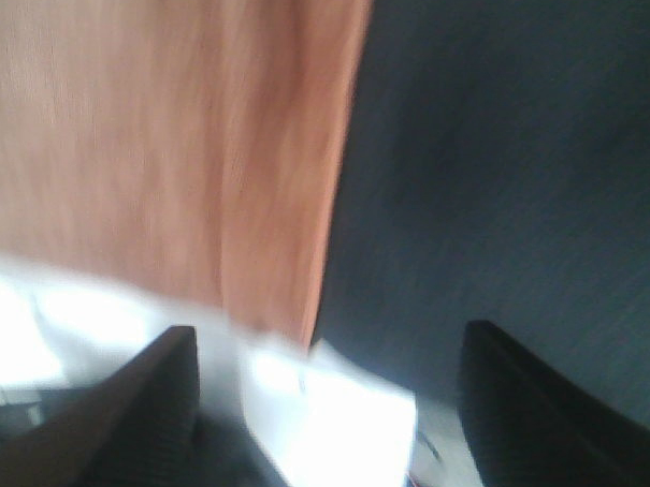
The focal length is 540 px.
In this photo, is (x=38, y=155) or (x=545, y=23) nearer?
(x=545, y=23)

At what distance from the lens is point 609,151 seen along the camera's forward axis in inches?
7.16

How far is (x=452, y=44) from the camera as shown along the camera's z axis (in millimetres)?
182

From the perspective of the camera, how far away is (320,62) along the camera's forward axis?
20.1 centimetres

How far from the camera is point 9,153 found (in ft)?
0.800

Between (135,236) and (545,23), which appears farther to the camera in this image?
(135,236)

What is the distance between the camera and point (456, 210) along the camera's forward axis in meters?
0.202

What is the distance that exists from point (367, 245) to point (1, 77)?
0.173 metres

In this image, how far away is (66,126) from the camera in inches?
9.17

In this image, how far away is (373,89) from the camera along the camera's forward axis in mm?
198

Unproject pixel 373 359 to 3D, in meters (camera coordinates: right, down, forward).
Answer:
(0.022, 0.052, 0.242)

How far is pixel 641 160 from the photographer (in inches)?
7.14

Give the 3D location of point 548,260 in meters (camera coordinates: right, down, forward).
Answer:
(0.083, 0.006, 0.200)

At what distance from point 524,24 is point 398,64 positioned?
43 mm

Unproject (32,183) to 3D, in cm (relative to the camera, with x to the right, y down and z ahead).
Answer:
(-13.4, -2.7, 24.7)

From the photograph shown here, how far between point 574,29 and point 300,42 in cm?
9.3

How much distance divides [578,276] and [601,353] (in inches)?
1.34

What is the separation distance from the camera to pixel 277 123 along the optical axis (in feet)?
0.698

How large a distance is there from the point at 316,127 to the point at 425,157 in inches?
1.77

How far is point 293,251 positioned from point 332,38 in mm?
89
